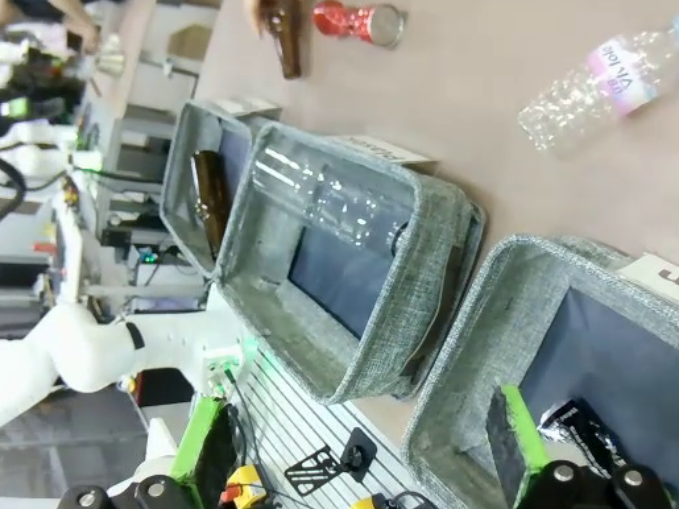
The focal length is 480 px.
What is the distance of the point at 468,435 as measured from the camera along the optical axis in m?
0.407

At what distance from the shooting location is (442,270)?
1.332ft

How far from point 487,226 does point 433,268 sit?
0.075m

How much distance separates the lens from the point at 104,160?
2.195m

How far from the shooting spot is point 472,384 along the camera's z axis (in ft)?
1.321

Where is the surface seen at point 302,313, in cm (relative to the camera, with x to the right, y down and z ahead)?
(-4.5, 7.2, 58.3)

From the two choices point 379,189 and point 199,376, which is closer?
point 379,189

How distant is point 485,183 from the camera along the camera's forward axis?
43.1cm

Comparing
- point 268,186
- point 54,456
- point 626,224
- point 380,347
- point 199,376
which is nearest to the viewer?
point 626,224

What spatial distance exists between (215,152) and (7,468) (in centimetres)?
332.7

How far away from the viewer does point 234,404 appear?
100.2 centimetres

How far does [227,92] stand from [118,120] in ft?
5.050

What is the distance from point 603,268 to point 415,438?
20.9 cm

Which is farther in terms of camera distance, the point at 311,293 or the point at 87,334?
the point at 87,334

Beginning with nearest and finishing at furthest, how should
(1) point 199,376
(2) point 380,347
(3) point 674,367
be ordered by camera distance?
(3) point 674,367 < (2) point 380,347 < (1) point 199,376

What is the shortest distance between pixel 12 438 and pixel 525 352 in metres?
3.907

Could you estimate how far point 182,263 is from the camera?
8.386ft

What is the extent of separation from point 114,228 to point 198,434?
2.505m

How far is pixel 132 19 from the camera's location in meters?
2.037

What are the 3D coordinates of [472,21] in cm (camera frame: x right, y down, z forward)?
(13.6, -24.1, 44.1)

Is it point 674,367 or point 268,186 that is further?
point 268,186

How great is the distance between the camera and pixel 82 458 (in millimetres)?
3110

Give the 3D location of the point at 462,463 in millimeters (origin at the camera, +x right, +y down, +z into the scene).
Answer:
(112, 190, 398)
